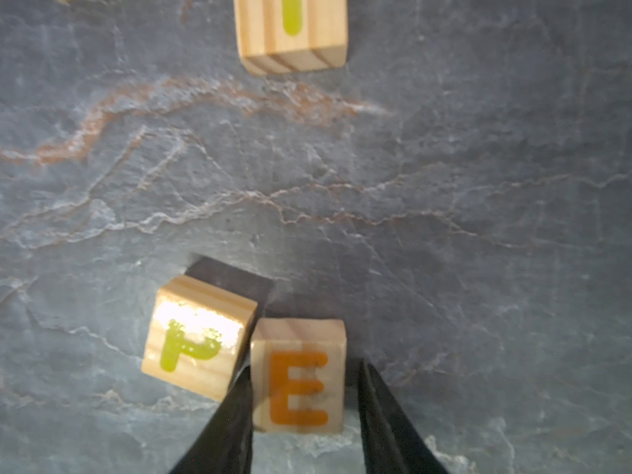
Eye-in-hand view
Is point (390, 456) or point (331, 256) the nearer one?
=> Point (390, 456).
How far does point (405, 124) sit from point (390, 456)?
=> 8.7 centimeters.
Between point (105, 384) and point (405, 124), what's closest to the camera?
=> Point (405, 124).
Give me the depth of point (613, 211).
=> 8.6 centimeters.
